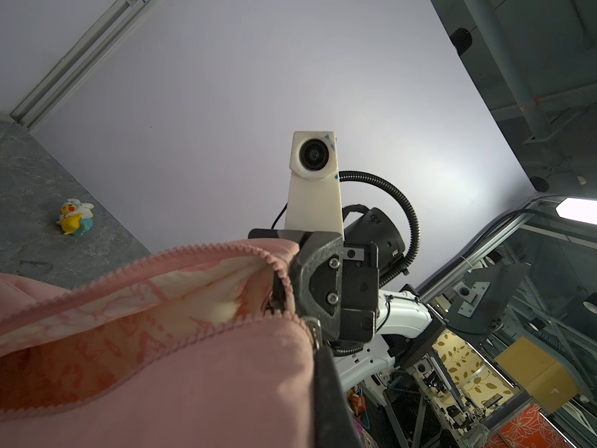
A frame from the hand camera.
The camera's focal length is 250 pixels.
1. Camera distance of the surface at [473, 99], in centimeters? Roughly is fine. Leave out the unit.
66
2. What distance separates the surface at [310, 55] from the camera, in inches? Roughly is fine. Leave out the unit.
24
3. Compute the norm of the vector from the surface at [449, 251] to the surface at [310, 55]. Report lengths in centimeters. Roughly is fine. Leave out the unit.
66
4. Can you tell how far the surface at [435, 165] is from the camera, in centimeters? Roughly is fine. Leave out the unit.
70
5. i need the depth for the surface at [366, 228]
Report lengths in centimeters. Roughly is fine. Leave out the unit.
26
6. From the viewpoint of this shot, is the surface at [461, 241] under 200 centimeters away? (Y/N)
Y
